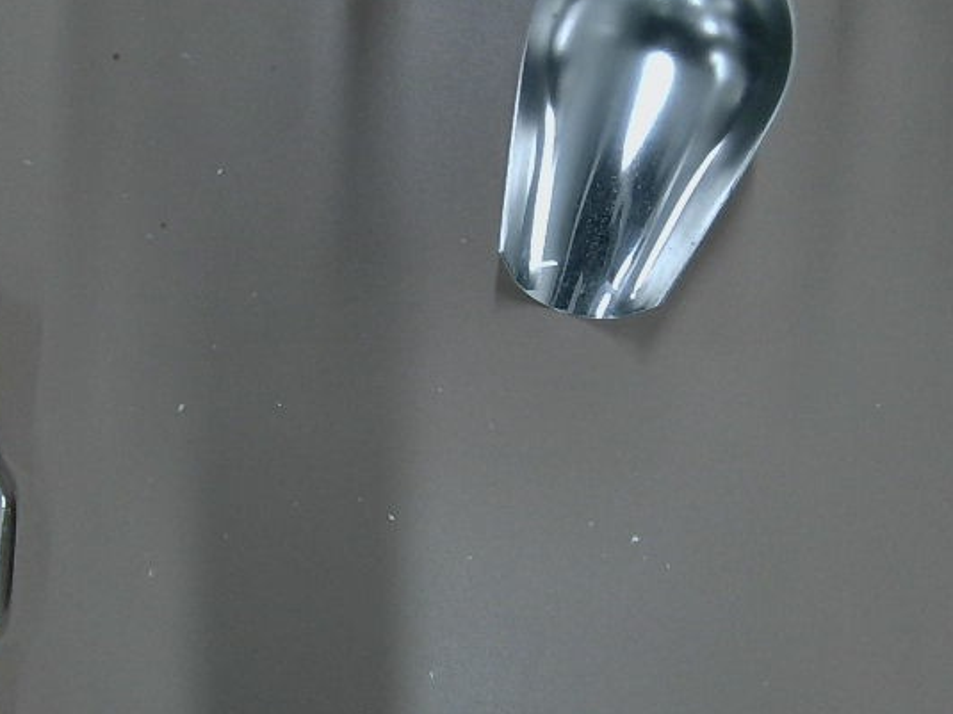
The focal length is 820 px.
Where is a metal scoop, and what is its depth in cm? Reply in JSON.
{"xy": [656, 61], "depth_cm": 31.5}
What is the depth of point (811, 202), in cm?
33.8
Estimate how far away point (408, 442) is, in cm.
35.1
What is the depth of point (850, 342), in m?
0.338
